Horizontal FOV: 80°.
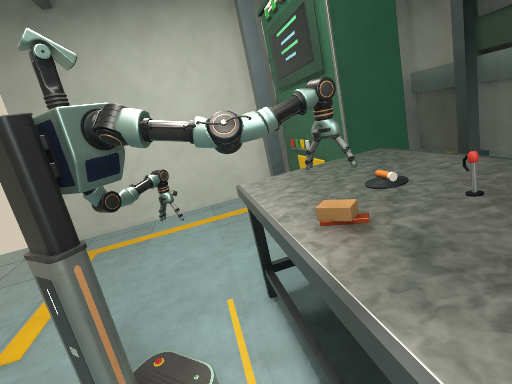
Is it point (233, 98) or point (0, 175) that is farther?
point (233, 98)

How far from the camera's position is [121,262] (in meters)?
3.37

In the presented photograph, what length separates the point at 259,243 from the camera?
2007 mm

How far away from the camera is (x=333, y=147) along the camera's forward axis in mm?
2596

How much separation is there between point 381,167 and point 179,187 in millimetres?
3660

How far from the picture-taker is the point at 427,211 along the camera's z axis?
0.97 metres

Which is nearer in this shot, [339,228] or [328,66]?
[339,228]

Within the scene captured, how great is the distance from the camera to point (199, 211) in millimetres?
4723

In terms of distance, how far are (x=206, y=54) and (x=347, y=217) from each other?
13.856ft

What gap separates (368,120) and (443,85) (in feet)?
10.74

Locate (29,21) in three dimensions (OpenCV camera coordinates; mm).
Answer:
(-2938, -2212, 3942)

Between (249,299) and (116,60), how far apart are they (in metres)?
3.84

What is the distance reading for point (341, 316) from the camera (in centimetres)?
67.1

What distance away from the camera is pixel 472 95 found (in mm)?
4081

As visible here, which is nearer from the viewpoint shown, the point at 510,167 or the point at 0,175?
the point at 0,175

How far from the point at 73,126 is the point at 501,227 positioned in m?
1.19

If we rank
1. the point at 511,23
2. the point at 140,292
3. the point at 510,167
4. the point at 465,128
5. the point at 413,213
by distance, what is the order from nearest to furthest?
the point at 413,213 < the point at 510,167 < the point at 140,292 < the point at 511,23 < the point at 465,128

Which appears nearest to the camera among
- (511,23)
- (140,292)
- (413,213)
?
(413,213)

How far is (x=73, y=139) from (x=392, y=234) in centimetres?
95.0

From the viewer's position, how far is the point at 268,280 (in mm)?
2075

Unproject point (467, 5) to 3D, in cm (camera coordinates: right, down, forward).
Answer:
(265.4, -234.0, 381.3)

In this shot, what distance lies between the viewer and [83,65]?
417.0 centimetres

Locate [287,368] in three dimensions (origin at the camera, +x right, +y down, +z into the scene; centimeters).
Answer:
(15.7, 88.0, 151.5)
